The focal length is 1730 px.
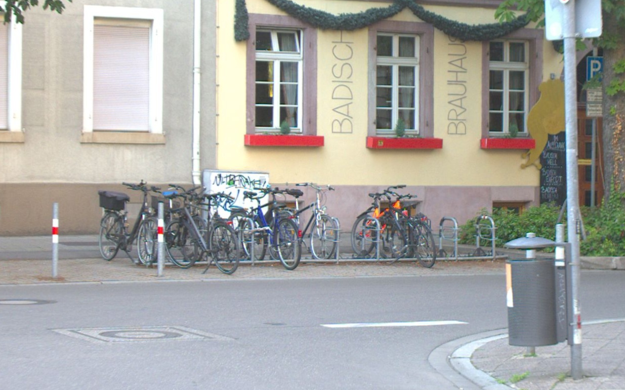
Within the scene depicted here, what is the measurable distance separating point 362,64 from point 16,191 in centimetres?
686

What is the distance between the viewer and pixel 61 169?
2845cm

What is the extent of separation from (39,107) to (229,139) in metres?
3.48

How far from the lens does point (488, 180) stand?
32.4m

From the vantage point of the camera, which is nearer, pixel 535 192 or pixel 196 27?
pixel 196 27

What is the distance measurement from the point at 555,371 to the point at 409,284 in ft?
31.2

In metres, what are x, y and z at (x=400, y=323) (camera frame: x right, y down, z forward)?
(0.84, 1.21, 16.49)

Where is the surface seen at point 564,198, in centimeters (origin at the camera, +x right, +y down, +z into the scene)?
(477, 7, 3311)

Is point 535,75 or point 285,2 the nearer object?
point 285,2

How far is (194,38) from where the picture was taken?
29.5m

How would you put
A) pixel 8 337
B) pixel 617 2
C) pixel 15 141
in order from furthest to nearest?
pixel 15 141, pixel 617 2, pixel 8 337

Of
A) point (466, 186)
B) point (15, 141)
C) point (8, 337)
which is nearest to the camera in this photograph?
point (8, 337)

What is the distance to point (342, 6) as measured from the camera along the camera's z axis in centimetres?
3085

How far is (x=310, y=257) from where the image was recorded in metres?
25.4

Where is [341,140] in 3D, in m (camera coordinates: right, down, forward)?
(0.53, -0.96, 30.98)

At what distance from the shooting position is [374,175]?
31.3 m

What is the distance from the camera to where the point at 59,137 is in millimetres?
28395

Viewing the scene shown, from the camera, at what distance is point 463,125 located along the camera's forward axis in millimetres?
32109

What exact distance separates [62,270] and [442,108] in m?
10.4

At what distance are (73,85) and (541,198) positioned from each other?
9625mm

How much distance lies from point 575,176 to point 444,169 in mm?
2882

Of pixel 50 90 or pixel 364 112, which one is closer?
pixel 50 90

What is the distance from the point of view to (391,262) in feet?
85.6
